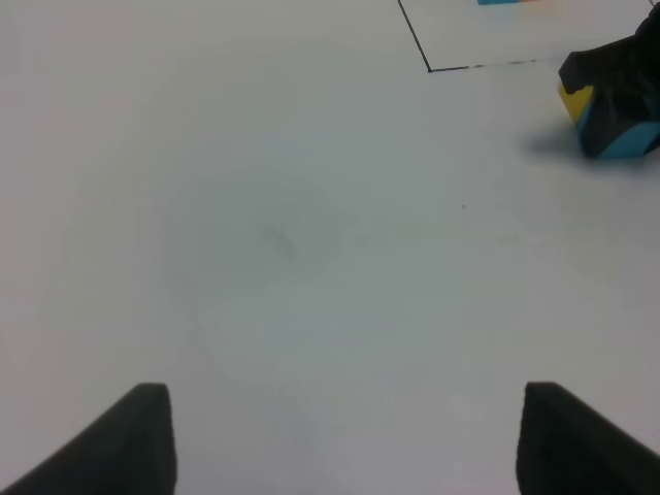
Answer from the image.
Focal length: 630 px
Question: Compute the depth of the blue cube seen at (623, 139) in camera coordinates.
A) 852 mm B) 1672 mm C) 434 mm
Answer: C) 434 mm

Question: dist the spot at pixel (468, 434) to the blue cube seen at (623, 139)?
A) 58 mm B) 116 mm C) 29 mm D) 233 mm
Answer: D) 233 mm

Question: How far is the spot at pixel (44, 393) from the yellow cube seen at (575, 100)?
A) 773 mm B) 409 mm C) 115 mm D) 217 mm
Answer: B) 409 mm

